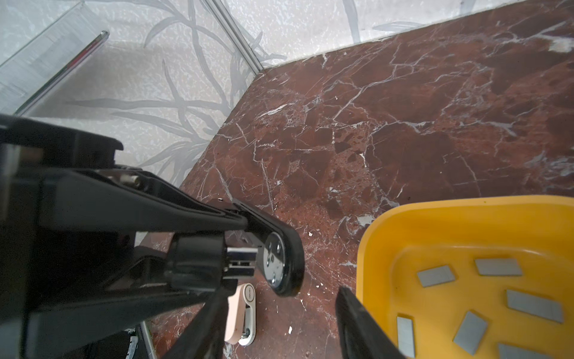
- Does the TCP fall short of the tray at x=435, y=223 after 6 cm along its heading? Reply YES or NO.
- YES
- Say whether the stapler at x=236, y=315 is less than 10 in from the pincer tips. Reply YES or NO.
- YES
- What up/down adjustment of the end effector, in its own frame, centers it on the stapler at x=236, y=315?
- Shift 16.8 cm down.
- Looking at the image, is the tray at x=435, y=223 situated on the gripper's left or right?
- That's right.
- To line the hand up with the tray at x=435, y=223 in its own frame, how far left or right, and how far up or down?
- Shift 14.3 cm right and 2.7 cm down.
